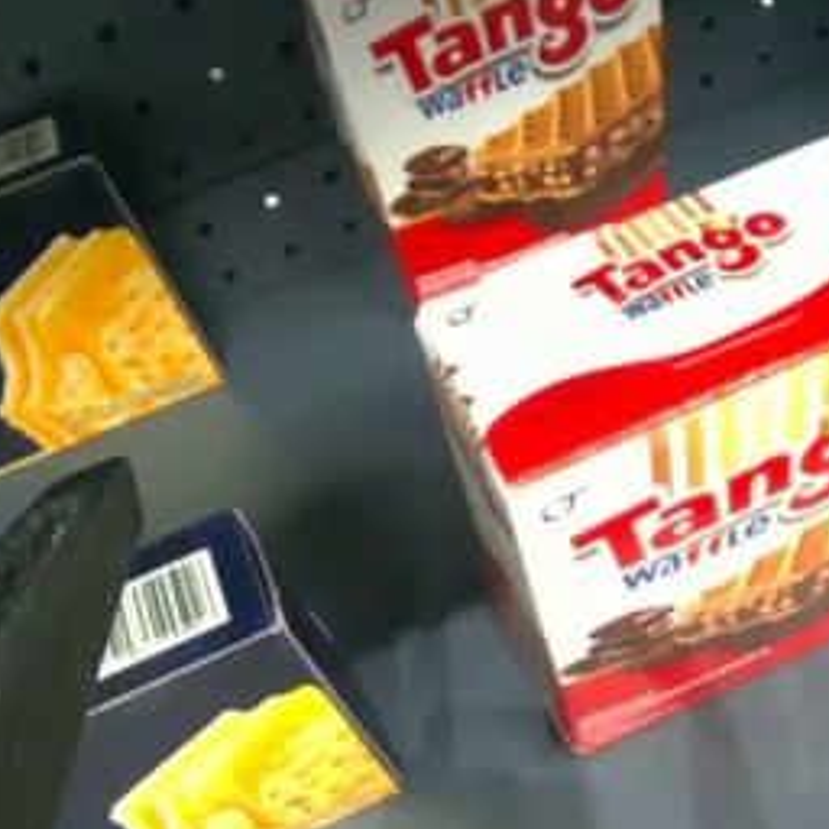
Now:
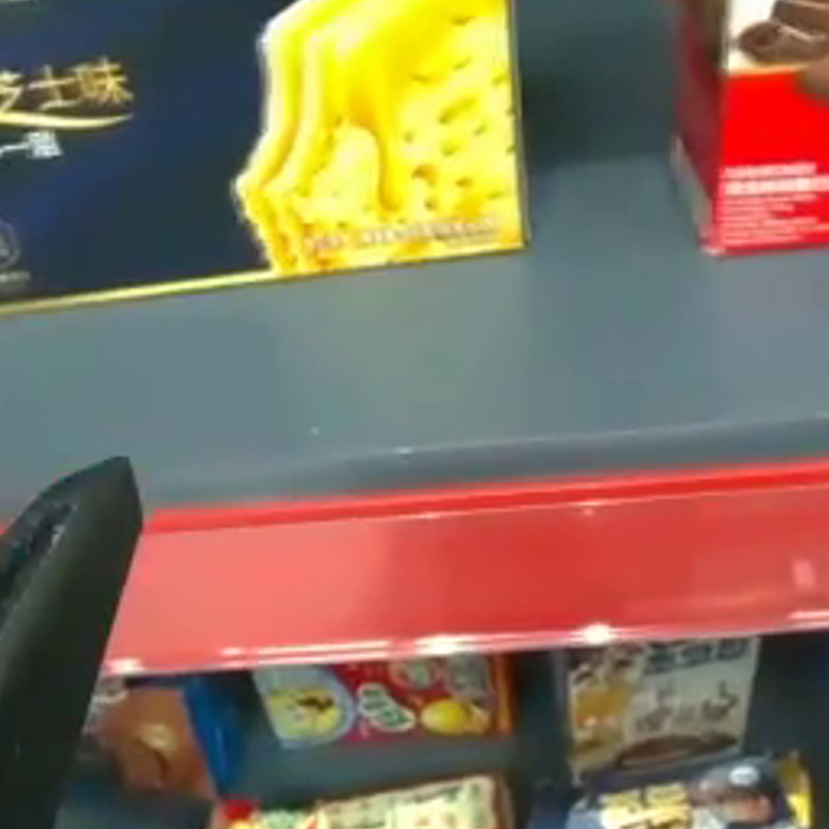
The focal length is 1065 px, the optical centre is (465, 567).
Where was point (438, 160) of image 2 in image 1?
[306, 793]
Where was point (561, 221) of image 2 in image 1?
[426, 734]
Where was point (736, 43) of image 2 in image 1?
[564, 669]
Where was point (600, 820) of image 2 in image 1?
out of view
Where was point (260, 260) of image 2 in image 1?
out of view
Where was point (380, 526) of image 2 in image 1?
out of view
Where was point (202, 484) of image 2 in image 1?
out of view
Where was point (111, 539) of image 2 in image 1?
on the gripper
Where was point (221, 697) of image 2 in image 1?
out of view
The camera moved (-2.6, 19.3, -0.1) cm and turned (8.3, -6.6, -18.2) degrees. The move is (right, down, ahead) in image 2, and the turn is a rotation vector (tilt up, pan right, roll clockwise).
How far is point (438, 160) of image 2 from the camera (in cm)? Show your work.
In image 1: (306, 793)
Lens distortion: small
Without the rotation = (306, 793) rotated by (-8.3, 6.6, 18.2) degrees = (336, 909)
Parallax in y = 909 - 160 = 749 px
Pixels from centre = 909 - 567 = 342 px
Depth = (focal length × move down - pixels from centre × move ahead) / parallax = (1065 × 19.3 - 342 × (-0.1)) / 749 = (20554.5 - (-34.2)) / 749 = 20588.7 / 749 = 27.5 cm
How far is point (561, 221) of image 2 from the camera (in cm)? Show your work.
In image 1: (426, 734)
Lens distortion: small
Without the rotation = (426, 734) rotated by (-8.3, 6.6, 18.2) degrees = (471, 892)
Parallax in y = 892 - 221 = 671 px
Pixels from centre = 892 - 567 = 325 px
Depth = (focal length × move down - pixels from centre × move ahead) / parallax = (1065 × 19.3 - 325 × (-0.1)) / 671 = (20554.5 - (-32.5)) / 671 = 20587 / 671 = 30.7 cm
